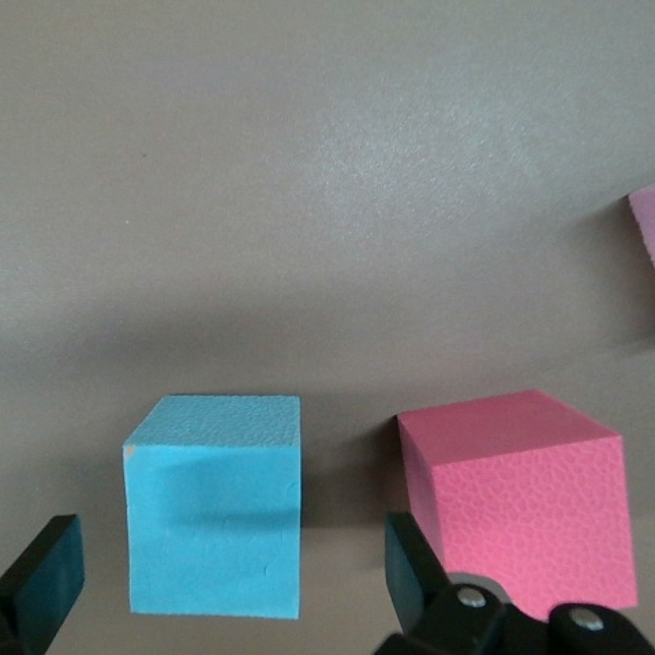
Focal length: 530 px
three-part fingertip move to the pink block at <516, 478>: 9cm to the right / 1cm up / 0cm forward.
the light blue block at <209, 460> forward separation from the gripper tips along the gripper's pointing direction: 1cm.
